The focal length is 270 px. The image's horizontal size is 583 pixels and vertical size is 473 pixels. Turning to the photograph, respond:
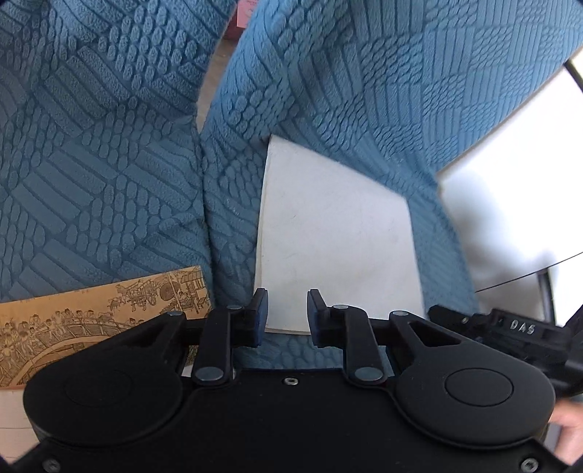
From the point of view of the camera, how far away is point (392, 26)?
14.5cm

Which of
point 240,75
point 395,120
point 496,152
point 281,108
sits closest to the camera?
point 240,75

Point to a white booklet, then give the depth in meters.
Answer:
[335, 247], 0.231 meters

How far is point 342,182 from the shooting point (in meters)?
0.27

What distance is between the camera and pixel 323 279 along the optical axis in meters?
0.21

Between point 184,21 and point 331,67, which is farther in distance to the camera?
point 331,67

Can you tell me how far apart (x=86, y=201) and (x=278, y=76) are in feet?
0.51

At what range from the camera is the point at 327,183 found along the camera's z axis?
0.830ft

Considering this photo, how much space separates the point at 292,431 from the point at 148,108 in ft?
0.72

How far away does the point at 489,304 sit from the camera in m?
0.40

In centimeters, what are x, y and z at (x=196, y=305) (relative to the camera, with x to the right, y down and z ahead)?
(-5.6, 4.4, 14.7)

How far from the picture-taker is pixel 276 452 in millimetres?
37

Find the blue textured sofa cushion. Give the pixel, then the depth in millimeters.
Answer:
[109,189], 152 millimeters

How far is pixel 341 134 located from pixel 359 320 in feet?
0.67

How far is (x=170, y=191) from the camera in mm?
176

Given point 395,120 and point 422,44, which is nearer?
point 422,44

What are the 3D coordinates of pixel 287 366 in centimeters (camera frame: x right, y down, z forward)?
(-0.3, 9.6, 17.4)

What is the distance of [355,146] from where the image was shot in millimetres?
268

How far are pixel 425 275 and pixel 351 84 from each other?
0.748 ft
